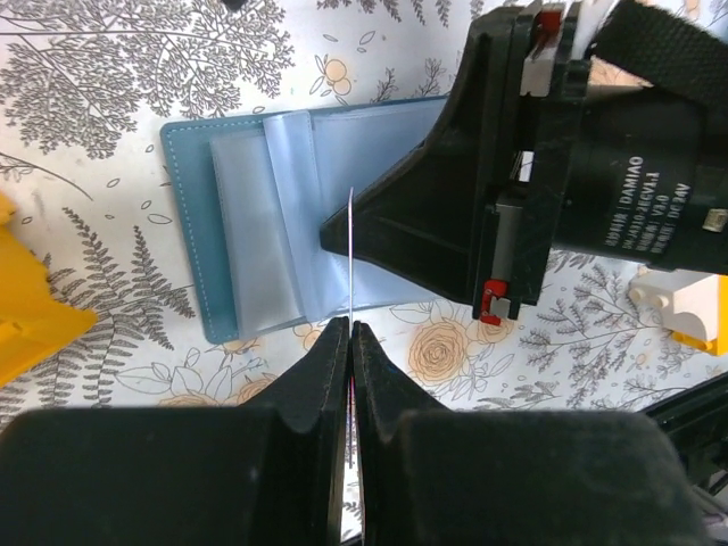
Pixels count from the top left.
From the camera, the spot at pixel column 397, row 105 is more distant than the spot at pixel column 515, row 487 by 18.2 centimeters.
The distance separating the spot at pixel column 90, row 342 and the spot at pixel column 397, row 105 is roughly 18.2 centimeters.
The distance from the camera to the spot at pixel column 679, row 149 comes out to 12.2 centimeters.
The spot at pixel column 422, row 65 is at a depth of 22.1 centimeters.
